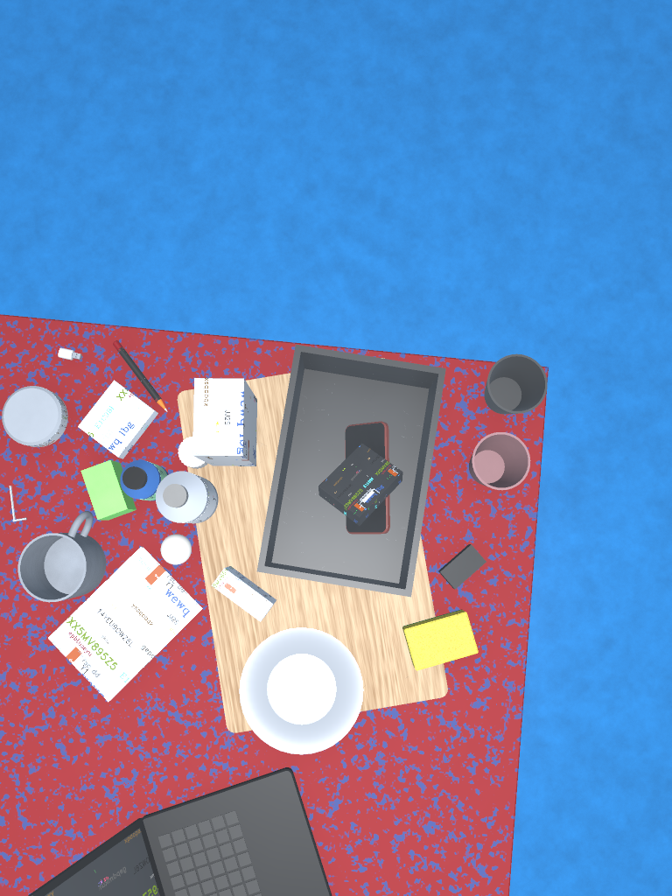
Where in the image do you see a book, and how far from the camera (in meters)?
[125,623], 1.177 meters

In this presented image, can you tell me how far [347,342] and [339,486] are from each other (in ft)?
3.714

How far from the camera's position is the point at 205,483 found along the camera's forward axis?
1.119 m

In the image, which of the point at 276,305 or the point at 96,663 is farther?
the point at 276,305

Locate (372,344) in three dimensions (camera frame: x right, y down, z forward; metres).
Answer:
(0.094, -0.268, 2.164)

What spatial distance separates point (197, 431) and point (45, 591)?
328 mm

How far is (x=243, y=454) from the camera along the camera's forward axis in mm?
1046

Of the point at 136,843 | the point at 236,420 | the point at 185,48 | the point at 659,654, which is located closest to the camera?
the point at 236,420

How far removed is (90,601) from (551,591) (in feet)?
4.220

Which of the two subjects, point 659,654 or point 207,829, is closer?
point 207,829

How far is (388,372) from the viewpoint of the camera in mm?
1143

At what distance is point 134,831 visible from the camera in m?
1.129

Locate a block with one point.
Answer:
[462,566]

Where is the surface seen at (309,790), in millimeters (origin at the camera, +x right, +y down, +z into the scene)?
(-37, 475, 1163)

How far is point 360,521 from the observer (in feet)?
3.497

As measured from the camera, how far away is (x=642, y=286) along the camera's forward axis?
2.177 meters

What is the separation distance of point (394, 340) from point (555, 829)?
4.174 feet

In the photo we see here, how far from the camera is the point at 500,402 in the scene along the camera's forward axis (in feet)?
3.975

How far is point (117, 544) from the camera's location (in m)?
1.197
